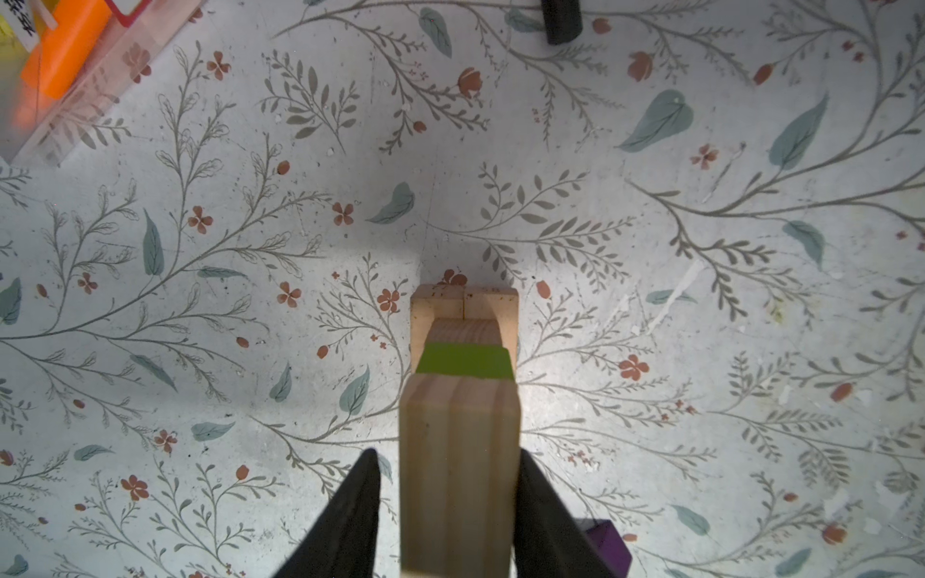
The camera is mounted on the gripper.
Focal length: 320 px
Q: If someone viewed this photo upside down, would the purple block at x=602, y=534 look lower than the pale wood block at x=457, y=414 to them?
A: no
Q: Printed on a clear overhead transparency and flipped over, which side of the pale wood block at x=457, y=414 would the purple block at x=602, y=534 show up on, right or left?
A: left
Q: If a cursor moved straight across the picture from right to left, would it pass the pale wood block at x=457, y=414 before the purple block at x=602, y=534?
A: no
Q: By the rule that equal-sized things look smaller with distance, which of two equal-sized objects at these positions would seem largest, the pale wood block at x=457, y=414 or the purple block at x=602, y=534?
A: the pale wood block
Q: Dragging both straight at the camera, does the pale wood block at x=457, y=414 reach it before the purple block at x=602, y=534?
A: yes
